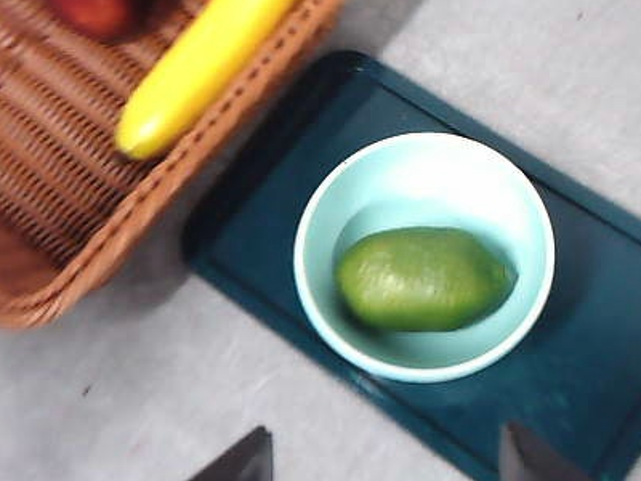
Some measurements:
1. Does the ray from the fingers go within 42 millimetres of the pale teal bowl @ x=414, y=180? Return a boolean.
True
2. Along the approach direction, how far is the pale teal bowl @ x=414, y=180 past the fingertips? A rough figure will do. Reply in plain English.
The forward distance from the fingertips along the approach axis to the pale teal bowl @ x=414, y=180 is 261 millimetres.
3. The dark tray @ x=635, y=313: nearer than 600 millimetres to the end effector's fingertips? Return a boolean.
True
